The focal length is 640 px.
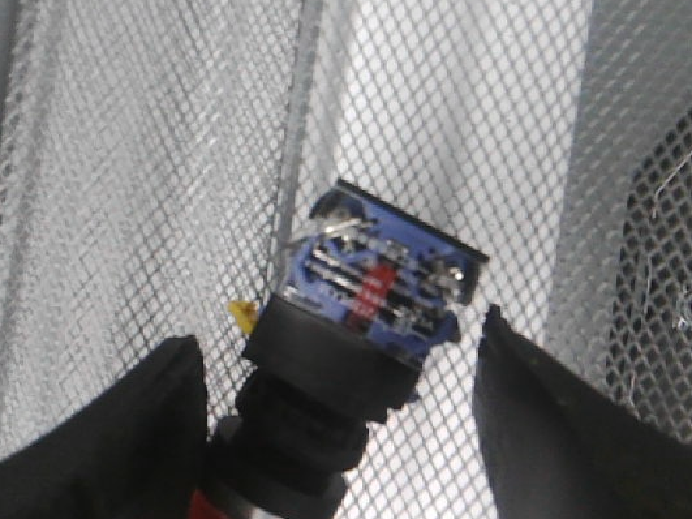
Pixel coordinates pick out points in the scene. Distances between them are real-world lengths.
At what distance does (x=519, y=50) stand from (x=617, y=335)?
0.358 ft

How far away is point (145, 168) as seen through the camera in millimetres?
253

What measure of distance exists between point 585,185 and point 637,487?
180 mm

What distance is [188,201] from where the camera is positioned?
9.85 inches

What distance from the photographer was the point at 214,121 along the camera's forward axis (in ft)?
0.815

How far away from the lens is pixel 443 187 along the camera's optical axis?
0.241 m

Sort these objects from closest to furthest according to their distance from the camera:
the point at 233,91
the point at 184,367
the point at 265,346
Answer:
the point at 184,367 → the point at 265,346 → the point at 233,91

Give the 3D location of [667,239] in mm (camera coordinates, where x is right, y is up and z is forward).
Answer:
(113, 7, 226)

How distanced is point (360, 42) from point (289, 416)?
166mm

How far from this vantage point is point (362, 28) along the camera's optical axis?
24.3 centimetres

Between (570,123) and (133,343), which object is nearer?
(570,123)

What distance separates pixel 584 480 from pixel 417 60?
0.192 meters

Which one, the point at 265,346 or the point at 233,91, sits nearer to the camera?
the point at 265,346

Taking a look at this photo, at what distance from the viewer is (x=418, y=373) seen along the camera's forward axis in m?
0.126

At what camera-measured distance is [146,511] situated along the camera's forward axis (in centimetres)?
9.1

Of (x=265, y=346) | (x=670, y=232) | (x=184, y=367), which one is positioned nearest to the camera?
(x=184, y=367)

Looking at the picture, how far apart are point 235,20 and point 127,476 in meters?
0.207

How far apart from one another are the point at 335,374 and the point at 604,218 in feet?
0.486

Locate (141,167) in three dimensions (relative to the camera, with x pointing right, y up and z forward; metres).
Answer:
(-0.081, 0.037, 0.253)

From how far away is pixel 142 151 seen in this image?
252 millimetres

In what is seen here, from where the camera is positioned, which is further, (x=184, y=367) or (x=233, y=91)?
(x=233, y=91)

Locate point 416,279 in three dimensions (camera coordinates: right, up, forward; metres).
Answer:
(0.014, -0.004, 0.123)

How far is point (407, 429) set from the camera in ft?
0.809
